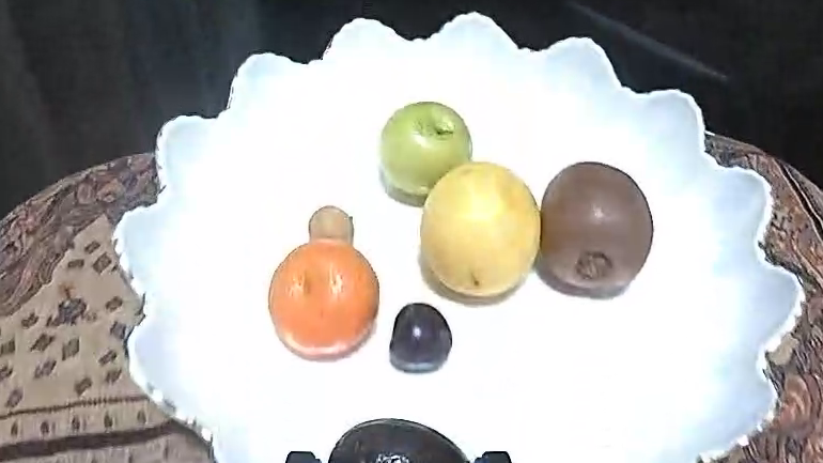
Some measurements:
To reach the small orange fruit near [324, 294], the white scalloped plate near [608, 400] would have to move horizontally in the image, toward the left.
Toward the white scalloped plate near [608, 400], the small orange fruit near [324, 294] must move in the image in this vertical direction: down.
